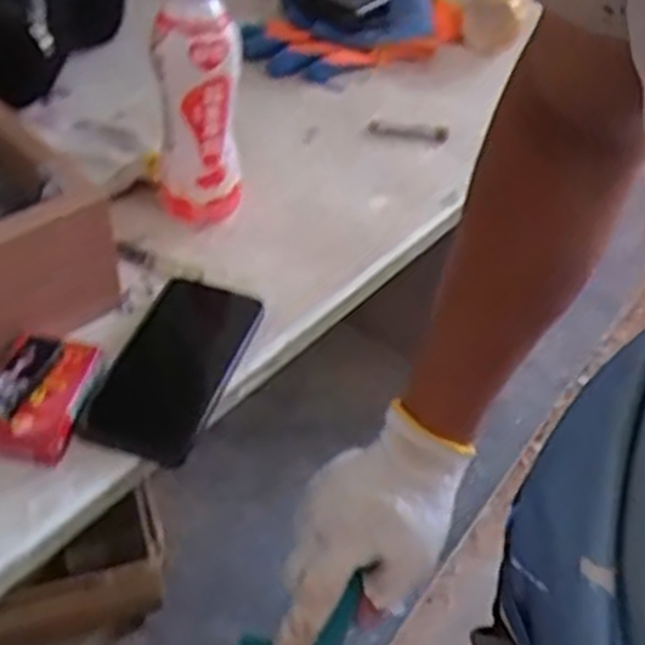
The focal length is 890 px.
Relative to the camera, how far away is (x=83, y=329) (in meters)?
0.632

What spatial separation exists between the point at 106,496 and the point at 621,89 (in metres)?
0.376

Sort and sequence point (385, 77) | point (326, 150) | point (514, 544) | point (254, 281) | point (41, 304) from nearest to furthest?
point (514, 544), point (41, 304), point (254, 281), point (326, 150), point (385, 77)

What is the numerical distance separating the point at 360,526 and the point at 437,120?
445mm

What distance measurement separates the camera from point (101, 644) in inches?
48.04

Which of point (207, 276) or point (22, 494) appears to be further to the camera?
point (207, 276)

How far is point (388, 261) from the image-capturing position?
2.333 ft

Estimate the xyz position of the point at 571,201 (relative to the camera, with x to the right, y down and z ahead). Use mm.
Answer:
(140, -68, 505)

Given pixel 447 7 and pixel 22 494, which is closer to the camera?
pixel 22 494

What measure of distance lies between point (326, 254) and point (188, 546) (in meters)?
0.767

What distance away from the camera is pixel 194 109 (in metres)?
0.657

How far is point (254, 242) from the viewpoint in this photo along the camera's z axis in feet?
2.325

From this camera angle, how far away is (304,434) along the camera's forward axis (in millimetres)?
1495

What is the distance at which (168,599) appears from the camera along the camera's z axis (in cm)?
127.4

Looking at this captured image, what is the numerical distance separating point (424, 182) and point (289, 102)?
0.171 m

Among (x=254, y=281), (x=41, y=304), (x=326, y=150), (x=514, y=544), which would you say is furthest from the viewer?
(x=326, y=150)

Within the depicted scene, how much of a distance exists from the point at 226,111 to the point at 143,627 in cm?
84.0

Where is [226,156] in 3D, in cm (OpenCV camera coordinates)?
(-7.5, -13.0, 70.3)

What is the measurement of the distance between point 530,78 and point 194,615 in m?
1.005

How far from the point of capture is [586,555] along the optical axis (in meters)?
0.415

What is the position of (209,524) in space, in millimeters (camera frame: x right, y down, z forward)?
(-173, 310, 1365)

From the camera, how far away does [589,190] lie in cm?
50.4

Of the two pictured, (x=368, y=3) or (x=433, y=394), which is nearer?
(x=433, y=394)
